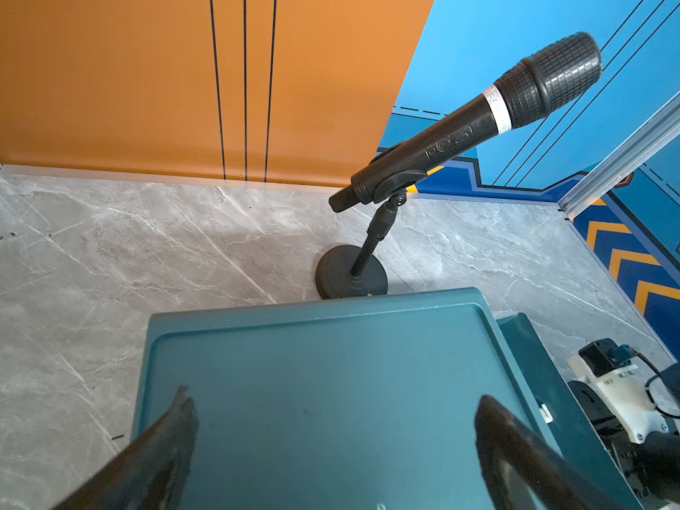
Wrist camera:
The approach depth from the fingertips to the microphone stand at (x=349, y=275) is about 30.8 cm.
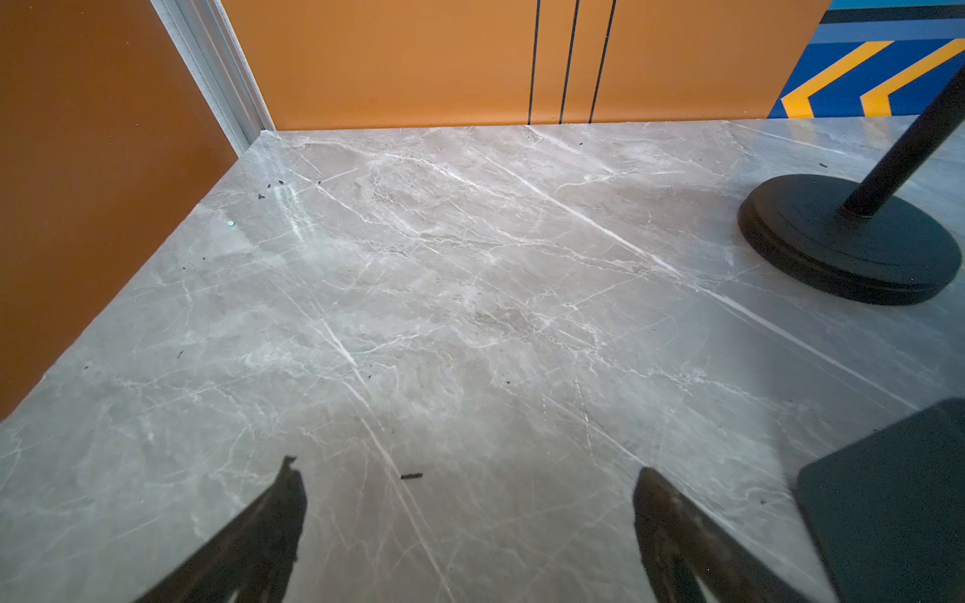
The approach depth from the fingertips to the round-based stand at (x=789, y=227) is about 15.9 cm.
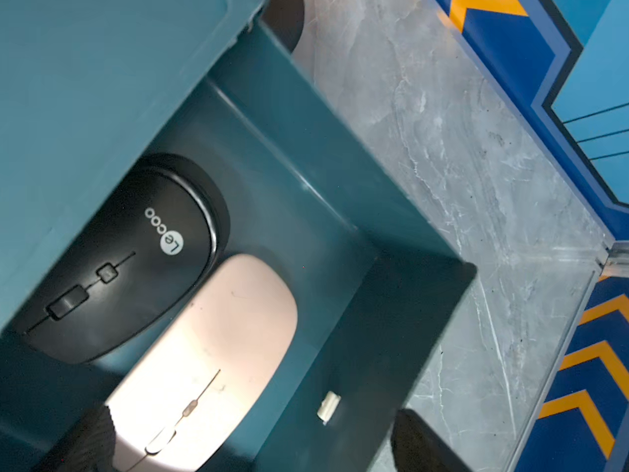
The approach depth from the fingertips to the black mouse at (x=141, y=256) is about 5.6 cm.
